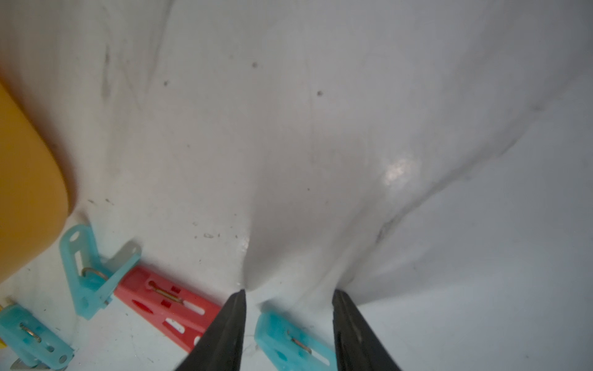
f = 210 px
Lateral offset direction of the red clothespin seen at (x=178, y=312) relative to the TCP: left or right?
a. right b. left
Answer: b
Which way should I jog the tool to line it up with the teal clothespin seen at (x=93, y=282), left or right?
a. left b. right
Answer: a
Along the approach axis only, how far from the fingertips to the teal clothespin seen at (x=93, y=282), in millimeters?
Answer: 9 millimeters
